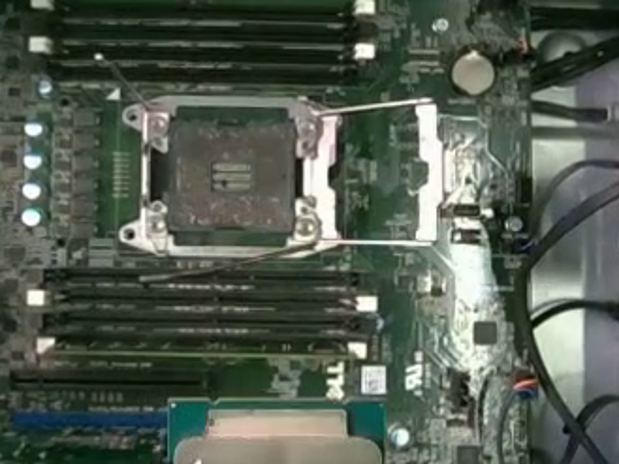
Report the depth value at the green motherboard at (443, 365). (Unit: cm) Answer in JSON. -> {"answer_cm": 36.2}
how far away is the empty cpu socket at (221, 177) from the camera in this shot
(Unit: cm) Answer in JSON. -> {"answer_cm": 34.6}
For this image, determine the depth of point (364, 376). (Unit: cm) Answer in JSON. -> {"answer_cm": 35.8}
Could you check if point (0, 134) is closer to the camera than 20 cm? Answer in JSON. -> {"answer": false}
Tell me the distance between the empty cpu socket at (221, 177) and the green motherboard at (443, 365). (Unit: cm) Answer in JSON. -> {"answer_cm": 13.7}
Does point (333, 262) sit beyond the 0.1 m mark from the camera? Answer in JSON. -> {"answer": true}
